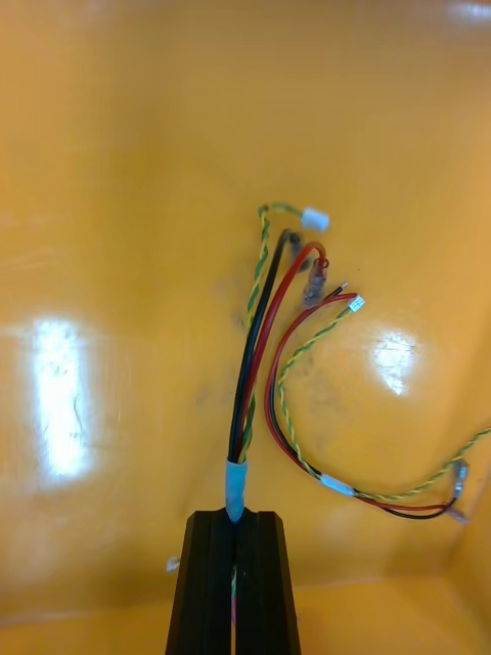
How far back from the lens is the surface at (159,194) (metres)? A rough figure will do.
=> 0.13 m
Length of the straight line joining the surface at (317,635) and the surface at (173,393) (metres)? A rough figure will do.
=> 0.16 m
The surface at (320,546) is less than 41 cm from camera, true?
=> Yes
